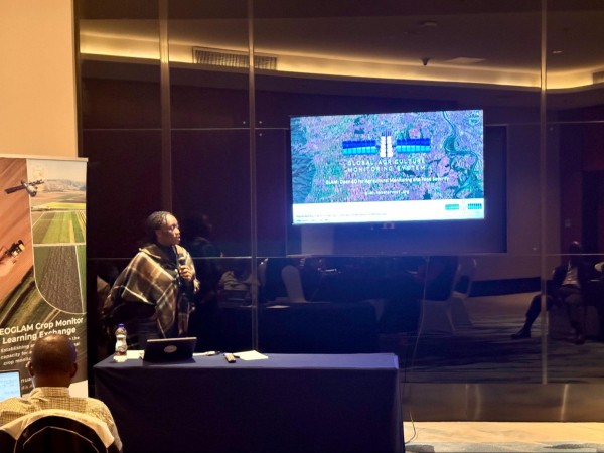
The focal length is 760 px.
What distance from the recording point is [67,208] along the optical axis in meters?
5.16

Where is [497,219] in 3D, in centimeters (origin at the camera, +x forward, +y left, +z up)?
(565, -145, 5)

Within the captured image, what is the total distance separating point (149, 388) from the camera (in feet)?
13.0

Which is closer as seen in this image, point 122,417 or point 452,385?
point 122,417

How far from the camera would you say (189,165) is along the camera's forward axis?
19.0ft

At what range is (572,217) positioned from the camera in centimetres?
555

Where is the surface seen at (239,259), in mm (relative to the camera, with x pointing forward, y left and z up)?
(5801, 479, -249)

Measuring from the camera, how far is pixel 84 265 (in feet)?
17.2

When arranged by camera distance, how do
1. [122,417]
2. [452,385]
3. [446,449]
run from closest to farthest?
1. [122,417]
2. [446,449]
3. [452,385]

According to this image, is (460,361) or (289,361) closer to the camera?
(289,361)

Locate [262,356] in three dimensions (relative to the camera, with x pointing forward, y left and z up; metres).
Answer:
(4.15, 0.22, -0.71)

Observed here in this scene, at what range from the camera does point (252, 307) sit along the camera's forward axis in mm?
5809

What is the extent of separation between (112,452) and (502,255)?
12.8ft

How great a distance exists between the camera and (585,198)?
217 inches

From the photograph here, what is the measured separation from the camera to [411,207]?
563 centimetres

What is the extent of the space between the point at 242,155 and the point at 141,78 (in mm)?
973

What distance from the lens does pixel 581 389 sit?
5.64 metres

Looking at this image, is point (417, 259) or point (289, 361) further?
point (417, 259)

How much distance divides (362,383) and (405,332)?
195 centimetres

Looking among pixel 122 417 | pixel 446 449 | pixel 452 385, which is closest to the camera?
pixel 122 417

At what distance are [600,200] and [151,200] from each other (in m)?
3.31

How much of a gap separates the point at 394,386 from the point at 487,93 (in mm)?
2730

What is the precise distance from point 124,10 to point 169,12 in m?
0.35
